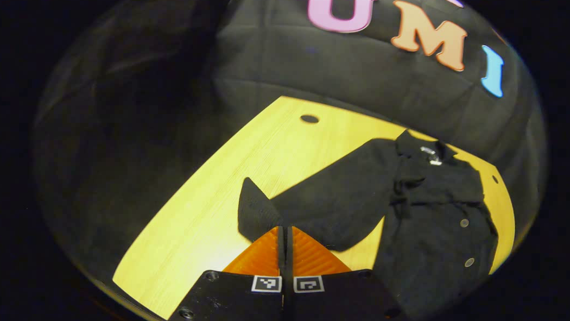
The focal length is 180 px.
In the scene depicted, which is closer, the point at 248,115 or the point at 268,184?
the point at 268,184

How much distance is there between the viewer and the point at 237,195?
8.98 inches

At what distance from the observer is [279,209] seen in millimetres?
211

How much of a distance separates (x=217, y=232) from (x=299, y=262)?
133 mm

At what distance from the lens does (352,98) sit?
2.000 feet

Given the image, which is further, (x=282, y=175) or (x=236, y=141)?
(x=236, y=141)

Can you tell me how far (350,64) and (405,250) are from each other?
2.203 ft

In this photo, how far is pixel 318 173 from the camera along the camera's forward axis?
265mm

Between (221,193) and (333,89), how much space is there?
0.61 meters

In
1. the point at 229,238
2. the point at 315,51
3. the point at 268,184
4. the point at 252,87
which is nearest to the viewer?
the point at 229,238

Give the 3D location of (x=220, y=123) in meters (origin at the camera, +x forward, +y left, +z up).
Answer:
(0.880, 0.356, 0.232)

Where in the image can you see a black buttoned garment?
[437,229]

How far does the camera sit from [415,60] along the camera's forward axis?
383mm

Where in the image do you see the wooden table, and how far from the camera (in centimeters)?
[211,218], 19.5 centimeters

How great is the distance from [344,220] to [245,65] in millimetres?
773

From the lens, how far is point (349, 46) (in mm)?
480

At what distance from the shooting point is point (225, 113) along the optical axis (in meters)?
0.84

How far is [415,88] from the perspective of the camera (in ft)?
1.49

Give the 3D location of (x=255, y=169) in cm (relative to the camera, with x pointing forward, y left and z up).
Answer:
(27.2, 4.7, -1.6)
